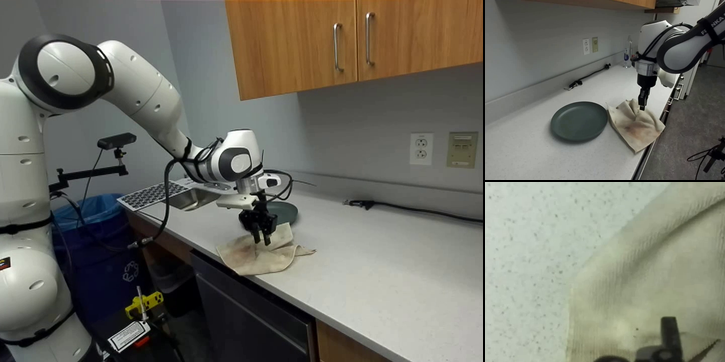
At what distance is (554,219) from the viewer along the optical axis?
0.234m

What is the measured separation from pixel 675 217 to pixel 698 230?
18 millimetres

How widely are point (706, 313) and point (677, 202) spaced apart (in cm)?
7.4

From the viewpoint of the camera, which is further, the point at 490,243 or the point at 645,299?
the point at 490,243

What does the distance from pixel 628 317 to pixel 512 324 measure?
0.090 meters

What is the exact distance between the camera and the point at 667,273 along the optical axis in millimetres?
219

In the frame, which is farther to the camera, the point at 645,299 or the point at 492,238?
the point at 492,238

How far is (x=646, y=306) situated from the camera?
223 mm

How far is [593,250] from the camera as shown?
0.768 ft

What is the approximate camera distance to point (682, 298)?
0.723 feet

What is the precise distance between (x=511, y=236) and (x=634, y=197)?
8.8 cm

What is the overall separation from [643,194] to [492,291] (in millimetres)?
127

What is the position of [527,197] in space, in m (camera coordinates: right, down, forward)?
(-0.049, -0.048, 0.234)

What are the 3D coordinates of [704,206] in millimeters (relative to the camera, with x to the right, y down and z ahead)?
(58, -38, 197)

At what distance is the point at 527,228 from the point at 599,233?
1.93 inches

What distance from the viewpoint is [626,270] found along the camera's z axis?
0.214m

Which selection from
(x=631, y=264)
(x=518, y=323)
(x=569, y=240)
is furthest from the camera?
(x=518, y=323)

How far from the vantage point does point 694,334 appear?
223 millimetres

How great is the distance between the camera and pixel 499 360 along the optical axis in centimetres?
26.9

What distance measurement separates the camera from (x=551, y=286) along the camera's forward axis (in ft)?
0.807

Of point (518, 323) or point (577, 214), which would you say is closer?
point (577, 214)

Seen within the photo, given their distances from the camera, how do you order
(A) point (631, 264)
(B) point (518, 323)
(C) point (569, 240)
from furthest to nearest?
(B) point (518, 323) > (C) point (569, 240) > (A) point (631, 264)

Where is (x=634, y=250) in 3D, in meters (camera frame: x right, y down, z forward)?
(0.018, -0.013, 0.208)
